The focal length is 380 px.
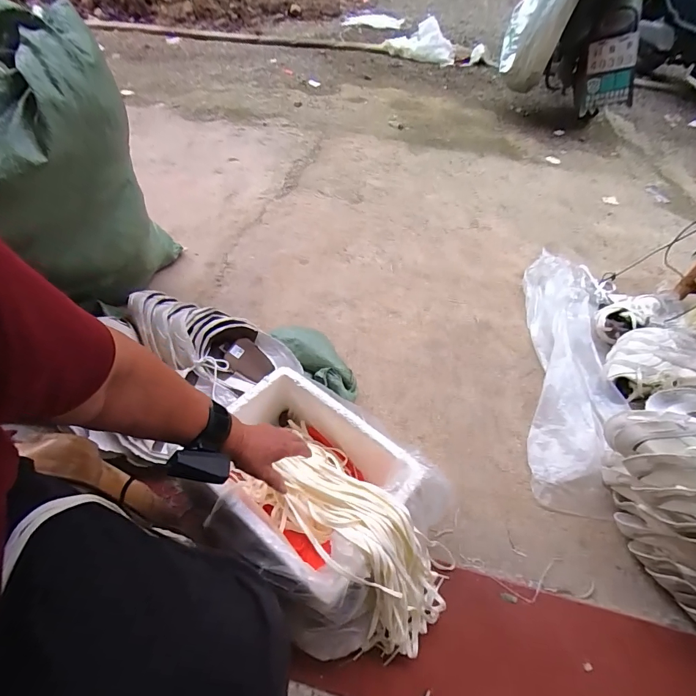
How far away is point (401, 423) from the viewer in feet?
2.933

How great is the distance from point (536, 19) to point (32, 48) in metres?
1.793

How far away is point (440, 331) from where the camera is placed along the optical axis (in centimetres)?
110.8

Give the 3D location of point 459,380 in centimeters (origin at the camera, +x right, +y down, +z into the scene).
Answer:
(29.1, 8.4, 98.9)

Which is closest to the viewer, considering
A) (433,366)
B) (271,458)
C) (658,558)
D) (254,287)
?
(271,458)

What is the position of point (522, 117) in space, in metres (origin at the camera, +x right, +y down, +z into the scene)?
(0.930, -1.226, 2.007)

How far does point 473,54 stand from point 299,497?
2634 millimetres

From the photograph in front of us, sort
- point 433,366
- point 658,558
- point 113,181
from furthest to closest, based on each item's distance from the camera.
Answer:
point 433,366, point 113,181, point 658,558

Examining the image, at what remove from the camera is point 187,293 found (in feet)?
3.882

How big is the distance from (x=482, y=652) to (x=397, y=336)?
70.7cm

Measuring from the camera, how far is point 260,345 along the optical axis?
35.97 inches

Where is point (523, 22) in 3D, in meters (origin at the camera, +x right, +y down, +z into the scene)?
(0.773, -1.430, 1.657)

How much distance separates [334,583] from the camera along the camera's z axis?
0.485 metres

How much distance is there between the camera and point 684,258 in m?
1.323

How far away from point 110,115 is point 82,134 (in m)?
0.079

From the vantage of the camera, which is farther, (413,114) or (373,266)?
(413,114)

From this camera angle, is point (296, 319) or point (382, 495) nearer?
point (382, 495)

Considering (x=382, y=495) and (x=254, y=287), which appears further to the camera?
(x=254, y=287)

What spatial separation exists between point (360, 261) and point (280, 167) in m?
0.848

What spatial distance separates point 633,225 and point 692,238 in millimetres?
179

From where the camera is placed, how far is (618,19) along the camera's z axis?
152.3 cm

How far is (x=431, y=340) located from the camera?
1.081 metres

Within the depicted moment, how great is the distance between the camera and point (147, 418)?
41.1 centimetres
